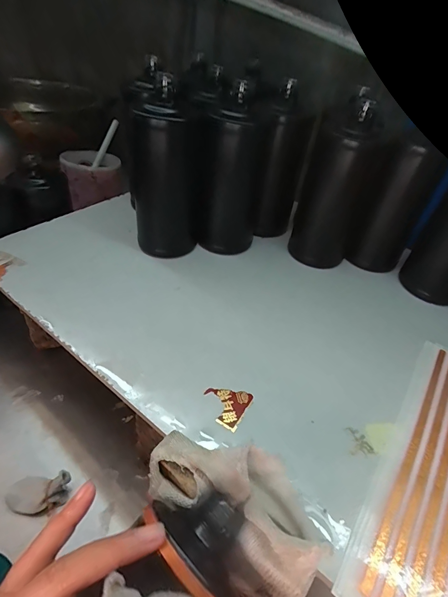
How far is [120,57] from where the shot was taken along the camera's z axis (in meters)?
0.787

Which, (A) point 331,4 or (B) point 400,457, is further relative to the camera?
(A) point 331,4

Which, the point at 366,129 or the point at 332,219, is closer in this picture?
the point at 366,129

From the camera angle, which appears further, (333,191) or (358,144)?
(333,191)

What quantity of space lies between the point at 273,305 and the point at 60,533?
0.357 meters

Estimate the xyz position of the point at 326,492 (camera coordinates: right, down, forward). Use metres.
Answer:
(0.077, 0.145, 0.252)

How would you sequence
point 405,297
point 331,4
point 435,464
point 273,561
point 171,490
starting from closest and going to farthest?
point 273,561 < point 171,490 < point 435,464 < point 405,297 < point 331,4

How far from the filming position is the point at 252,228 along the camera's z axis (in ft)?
1.573

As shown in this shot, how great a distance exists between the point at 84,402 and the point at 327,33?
24.27 inches

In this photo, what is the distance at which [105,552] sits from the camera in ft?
0.585

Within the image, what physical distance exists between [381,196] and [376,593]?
383 millimetres

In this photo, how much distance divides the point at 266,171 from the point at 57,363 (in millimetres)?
372

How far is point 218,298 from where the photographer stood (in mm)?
475

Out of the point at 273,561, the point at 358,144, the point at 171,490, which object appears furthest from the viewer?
the point at 358,144

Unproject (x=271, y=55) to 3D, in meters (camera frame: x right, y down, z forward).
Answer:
(0.079, -0.408, 0.564)

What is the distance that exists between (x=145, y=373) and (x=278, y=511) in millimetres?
300

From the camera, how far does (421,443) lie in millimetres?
285

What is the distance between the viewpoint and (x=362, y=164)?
1.264 ft

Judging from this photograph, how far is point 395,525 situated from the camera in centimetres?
23.9

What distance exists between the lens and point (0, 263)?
0.396m

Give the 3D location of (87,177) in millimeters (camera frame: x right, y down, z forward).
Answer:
(-246, -219, 607)

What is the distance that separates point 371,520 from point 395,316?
0.923ft

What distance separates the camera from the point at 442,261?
41.3cm
